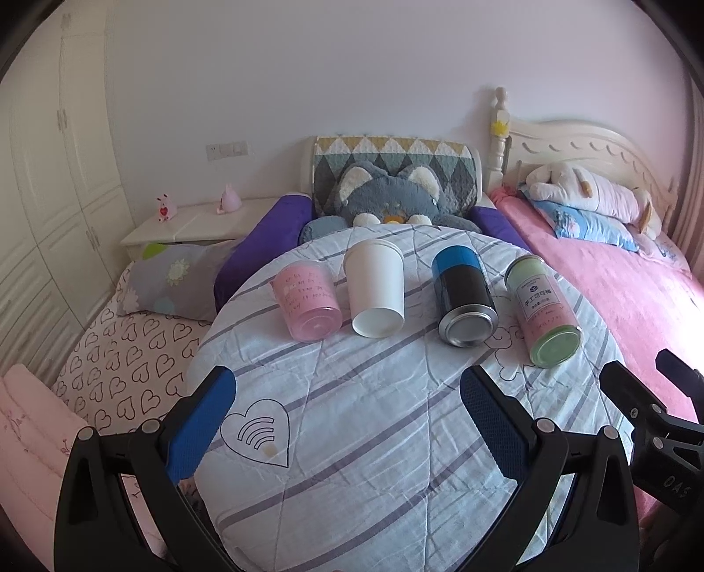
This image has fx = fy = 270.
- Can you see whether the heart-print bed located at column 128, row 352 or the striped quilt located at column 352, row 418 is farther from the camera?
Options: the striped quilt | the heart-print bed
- the heart-print bed
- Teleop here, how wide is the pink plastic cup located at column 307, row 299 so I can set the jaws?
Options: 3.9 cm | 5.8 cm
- 5.8 cm
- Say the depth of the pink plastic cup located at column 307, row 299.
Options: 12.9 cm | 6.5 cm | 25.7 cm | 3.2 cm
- 25.7 cm
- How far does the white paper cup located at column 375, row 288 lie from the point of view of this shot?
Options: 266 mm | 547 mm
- 266 mm
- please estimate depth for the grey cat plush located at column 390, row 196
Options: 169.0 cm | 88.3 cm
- 88.3 cm
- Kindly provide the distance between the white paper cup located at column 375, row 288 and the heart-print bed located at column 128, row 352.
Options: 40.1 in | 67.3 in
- 40.1 in
